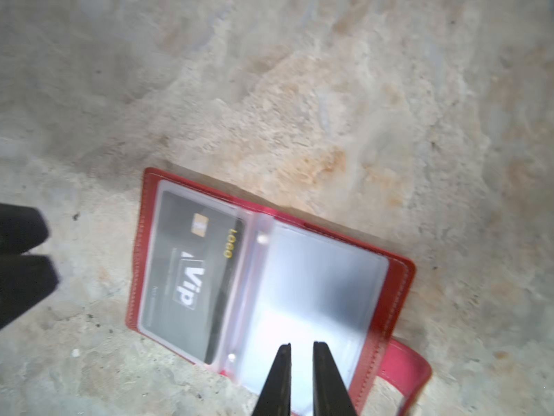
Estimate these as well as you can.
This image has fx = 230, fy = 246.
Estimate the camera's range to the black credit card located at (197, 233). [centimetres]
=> 14.1 cm or so.
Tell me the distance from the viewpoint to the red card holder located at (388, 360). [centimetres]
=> About 12.3 cm from the camera.
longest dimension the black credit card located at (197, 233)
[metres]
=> Approximately 0.091 m.
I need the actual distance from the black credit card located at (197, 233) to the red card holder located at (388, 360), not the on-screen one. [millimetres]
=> About 127 mm.
